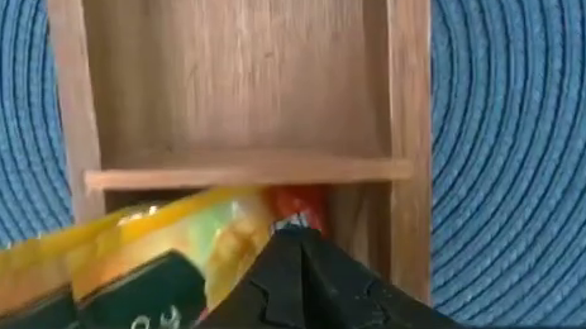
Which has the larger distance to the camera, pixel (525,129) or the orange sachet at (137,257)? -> It would be pixel (525,129).
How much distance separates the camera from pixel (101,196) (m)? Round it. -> 0.09 meters from the camera.
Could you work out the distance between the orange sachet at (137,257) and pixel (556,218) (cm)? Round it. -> It comes to 12 centimeters.
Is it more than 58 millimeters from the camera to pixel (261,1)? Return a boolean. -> True
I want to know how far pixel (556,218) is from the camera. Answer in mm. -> Approximately 133 millimeters.
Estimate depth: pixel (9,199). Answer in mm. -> Estimated at 136 millimeters.
